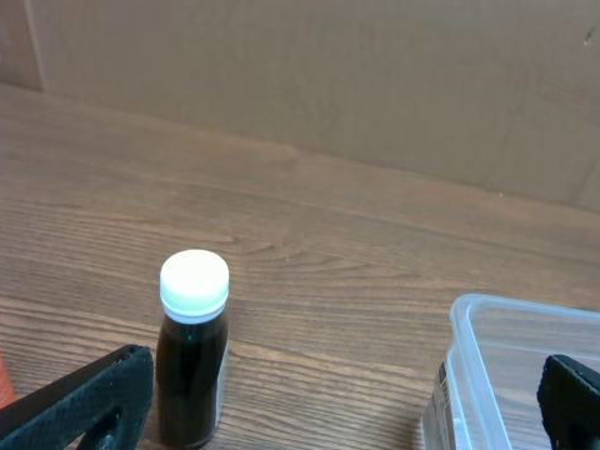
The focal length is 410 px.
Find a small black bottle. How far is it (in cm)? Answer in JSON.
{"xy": [195, 274], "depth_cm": 18.1}
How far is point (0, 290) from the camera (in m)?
0.282
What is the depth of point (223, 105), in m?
0.574
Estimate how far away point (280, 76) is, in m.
0.550
